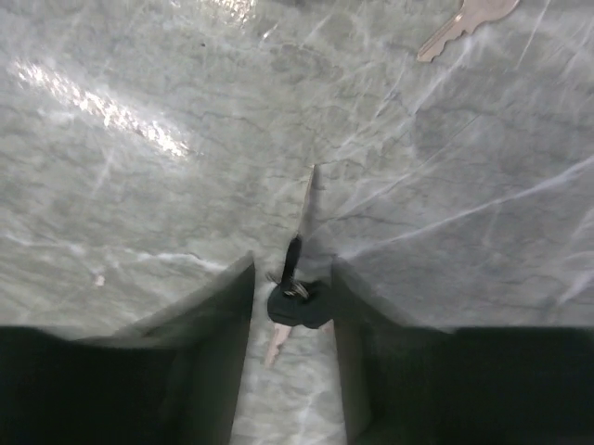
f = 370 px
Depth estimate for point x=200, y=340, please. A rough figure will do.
76 millimeters.
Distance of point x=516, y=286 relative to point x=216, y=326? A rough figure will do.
144 millimeters.
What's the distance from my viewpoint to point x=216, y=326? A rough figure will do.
88 millimeters.
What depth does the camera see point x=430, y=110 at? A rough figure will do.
142 millimeters.
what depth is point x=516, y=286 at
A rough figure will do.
167 millimeters.
